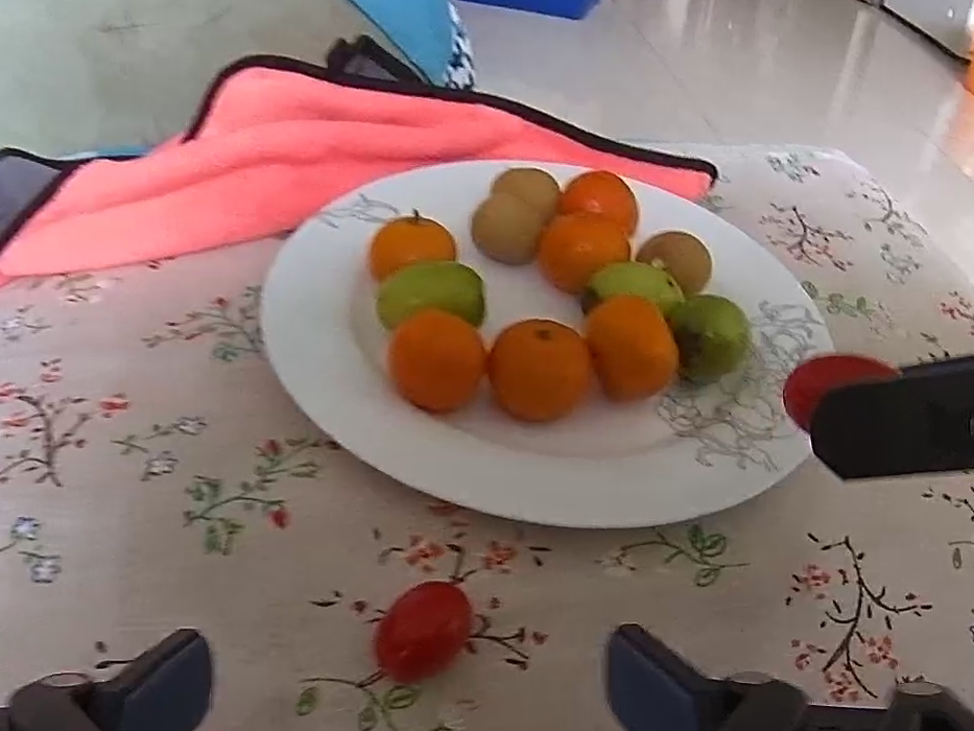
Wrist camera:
What gripper opening do I need for the red fruit at [425, 628]? Use inches. Just the number.
1.1
In terms of distance to the camera, which is greater: the red fruit at [425, 628] or the white plate?
white plate
